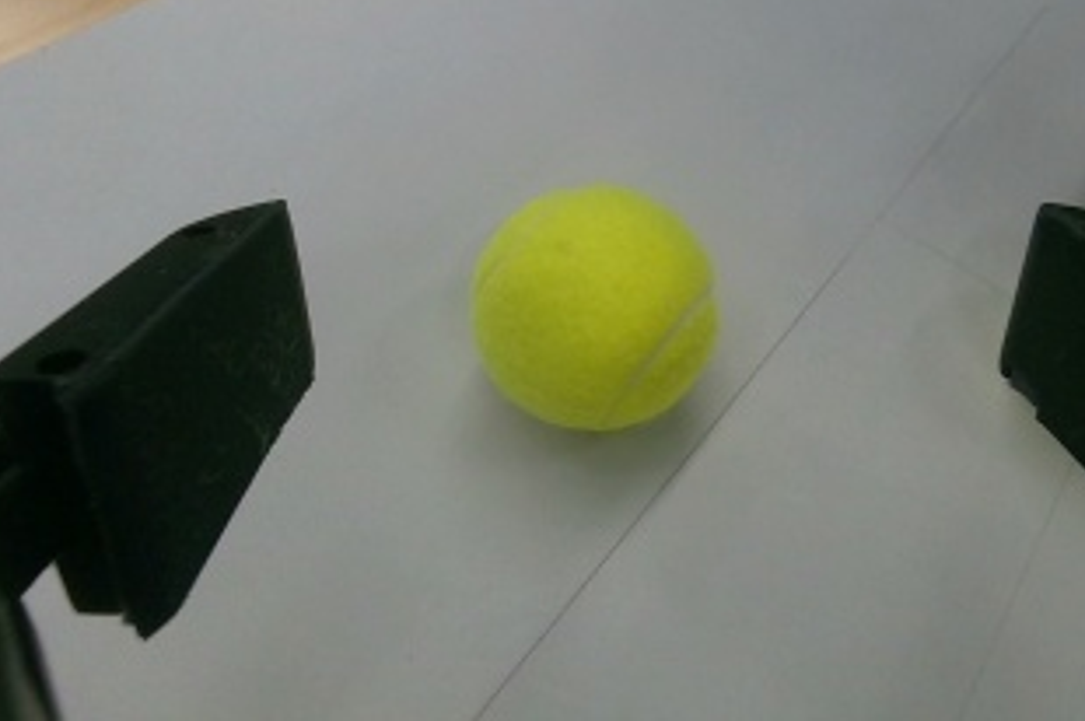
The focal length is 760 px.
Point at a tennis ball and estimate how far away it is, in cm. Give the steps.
Pixel: (589, 292)
Endpoints: (474, 308), (715, 308)
Span in pixels = 715 - 474 = 241 px
Real span ~ 6.1 cm
Distance from the camera = focal length * real span / span in pixels = 760 * 6.1 / 241 = 19.2 cm
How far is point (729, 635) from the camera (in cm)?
19.3
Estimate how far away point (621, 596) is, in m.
0.196
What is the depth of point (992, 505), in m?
0.220
